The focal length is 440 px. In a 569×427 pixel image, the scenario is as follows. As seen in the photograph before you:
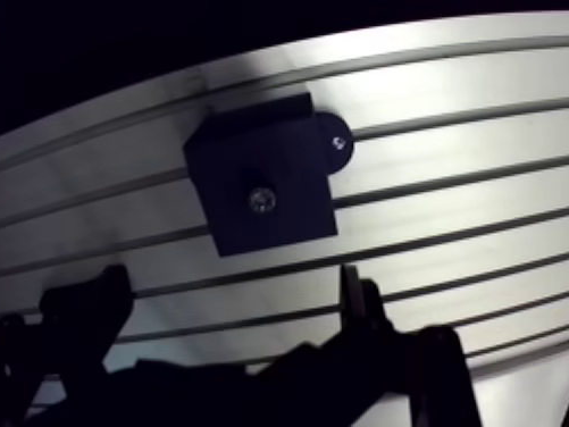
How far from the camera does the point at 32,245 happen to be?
0.350 metres

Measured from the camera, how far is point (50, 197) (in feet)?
1.072

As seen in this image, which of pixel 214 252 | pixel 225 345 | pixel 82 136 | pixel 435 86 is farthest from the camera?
pixel 225 345

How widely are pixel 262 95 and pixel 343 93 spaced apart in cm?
5.5

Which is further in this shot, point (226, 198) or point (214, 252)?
point (214, 252)

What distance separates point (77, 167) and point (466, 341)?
389 millimetres

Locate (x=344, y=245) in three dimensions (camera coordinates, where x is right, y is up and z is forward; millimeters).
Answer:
(48, -26, 344)

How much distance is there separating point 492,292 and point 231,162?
27.3cm

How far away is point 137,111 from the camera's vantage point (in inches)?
11.87

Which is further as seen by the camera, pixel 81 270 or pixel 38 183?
pixel 81 270

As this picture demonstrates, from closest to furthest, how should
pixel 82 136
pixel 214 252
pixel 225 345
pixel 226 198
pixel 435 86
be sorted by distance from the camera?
pixel 226 198
pixel 435 86
pixel 82 136
pixel 214 252
pixel 225 345

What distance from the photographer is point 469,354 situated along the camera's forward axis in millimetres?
406

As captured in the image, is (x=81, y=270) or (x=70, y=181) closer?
(x=70, y=181)

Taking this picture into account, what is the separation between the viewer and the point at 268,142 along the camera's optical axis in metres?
0.233

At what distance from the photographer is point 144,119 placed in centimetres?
30.3

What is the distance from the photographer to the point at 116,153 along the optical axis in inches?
12.23

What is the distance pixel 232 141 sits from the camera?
0.233 m

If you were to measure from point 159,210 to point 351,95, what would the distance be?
16.9 cm

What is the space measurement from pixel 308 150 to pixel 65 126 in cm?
19.5

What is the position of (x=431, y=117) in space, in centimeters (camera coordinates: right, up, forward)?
(10.5, 7.0, 29.8)

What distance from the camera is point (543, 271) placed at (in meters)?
0.354

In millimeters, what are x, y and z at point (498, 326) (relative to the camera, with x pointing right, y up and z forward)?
(211, -112, 384)

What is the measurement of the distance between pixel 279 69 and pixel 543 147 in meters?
0.213
